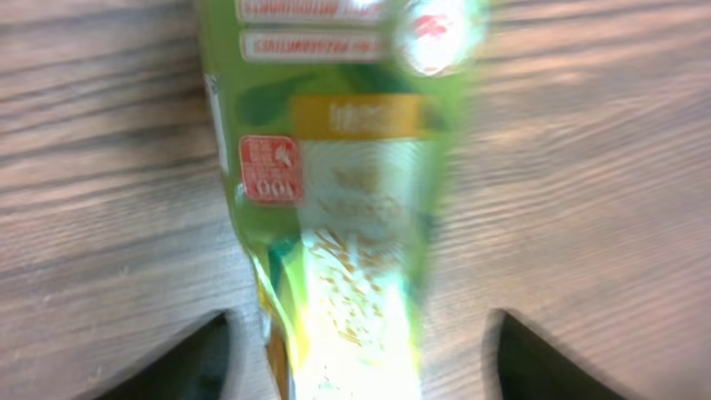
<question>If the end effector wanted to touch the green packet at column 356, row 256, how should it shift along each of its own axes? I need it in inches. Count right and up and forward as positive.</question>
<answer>(0.0, 0.9, 0.0)</answer>
